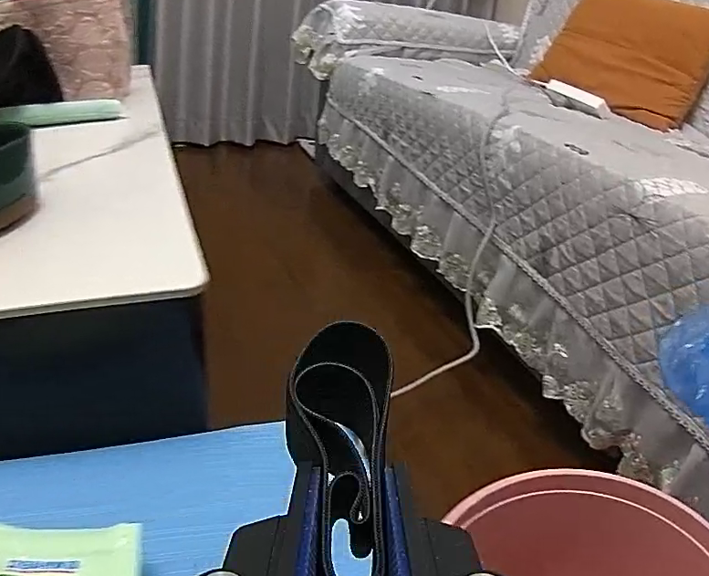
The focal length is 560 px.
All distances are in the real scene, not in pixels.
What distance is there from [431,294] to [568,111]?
49.2 centimetres

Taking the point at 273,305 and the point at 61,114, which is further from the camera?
the point at 273,305

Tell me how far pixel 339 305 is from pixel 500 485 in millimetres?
775

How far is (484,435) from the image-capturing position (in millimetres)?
800

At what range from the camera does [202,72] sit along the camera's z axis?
191.5 centimetres

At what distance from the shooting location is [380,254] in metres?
1.336

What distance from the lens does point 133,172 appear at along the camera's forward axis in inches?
17.45

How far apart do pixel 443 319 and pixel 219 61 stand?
4.581 ft

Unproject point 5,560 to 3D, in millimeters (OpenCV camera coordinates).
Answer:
(-158, 118, 194)

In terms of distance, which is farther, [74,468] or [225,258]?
[225,258]

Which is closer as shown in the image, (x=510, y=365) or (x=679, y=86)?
(x=510, y=365)

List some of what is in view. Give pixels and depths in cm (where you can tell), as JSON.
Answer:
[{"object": "blue table", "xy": [7, 484], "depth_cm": 25.6}, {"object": "folded black band", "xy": [341, 402]}]

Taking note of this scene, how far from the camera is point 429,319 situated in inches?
42.64

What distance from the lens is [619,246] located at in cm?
64.1

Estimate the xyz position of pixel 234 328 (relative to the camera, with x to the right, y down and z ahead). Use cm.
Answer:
(-21.8, 7.1, 100.0)

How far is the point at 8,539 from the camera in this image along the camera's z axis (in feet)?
0.673

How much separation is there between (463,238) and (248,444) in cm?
72.5

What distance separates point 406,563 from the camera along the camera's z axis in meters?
0.081
